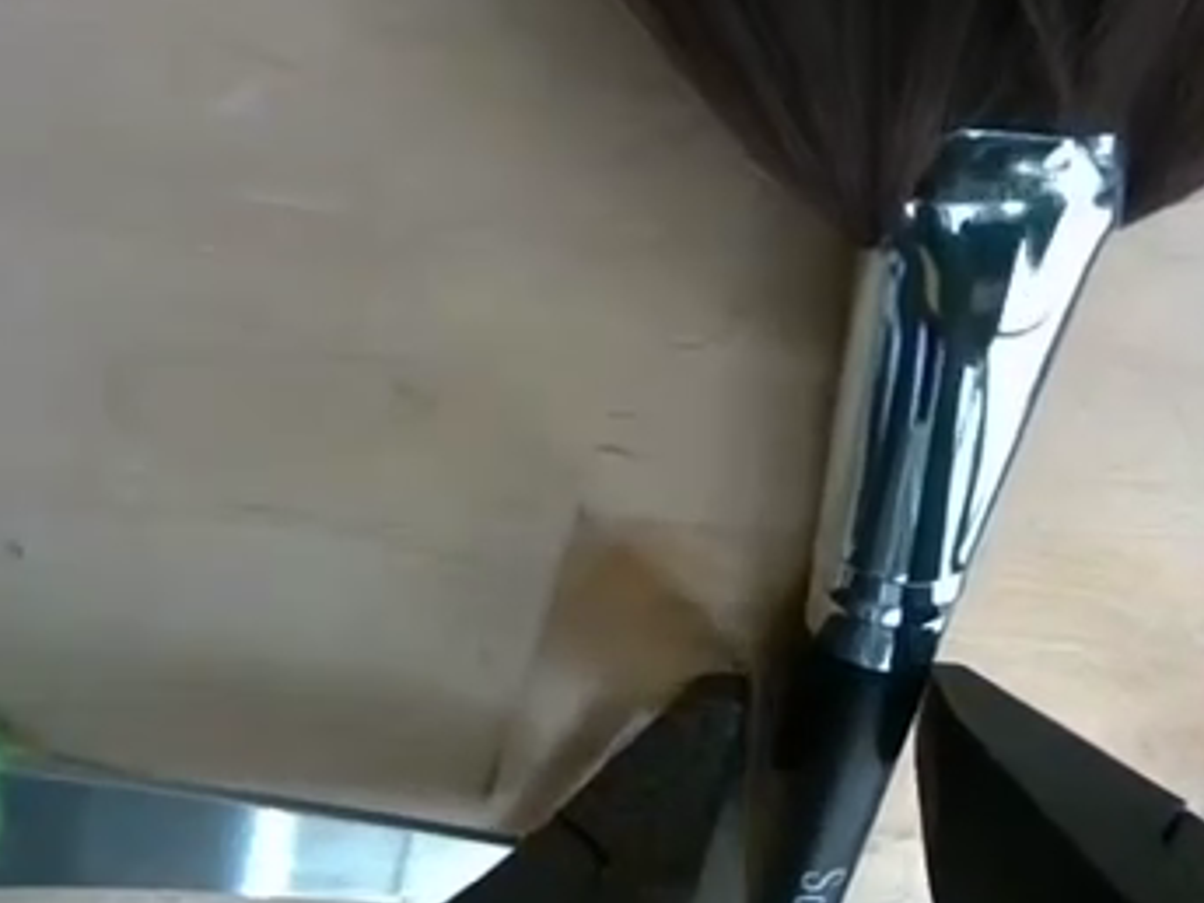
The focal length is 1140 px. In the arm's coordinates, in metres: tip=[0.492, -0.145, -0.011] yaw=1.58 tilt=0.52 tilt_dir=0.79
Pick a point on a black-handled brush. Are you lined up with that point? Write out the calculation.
Black-handled brush: at (901, 575)
Spot straight below the gripper: (832, 712)
Error right in the picture ≈ 0.002 m
Error up in the picture ≈ 0.022 m
Picture right, in the arm's axes = (cos(yaw), sin(yaw)) = (cos(1.58), sin(1.58)) = (-0.009, 1.000)
Picture up, in the arm's axes = (-sin(yaw), cos(yaw)) = (-1.000, -0.009)
Move = error right × picture right + error up × picture up = 0.002 × (-0.009, 1.000) + 0.022 × (-1.000, -0.009) = (-0.022, 0.002) m
Goal = tip + move = (0.492, -0.145) + (-0.022, 0.002) = (0.470, -0.143) m
Distance to move = √((-0.022)² + 0.002²) = 0.022 m
Lined up (within 0.02 m)? 0.022 ≥ 0.02, so no
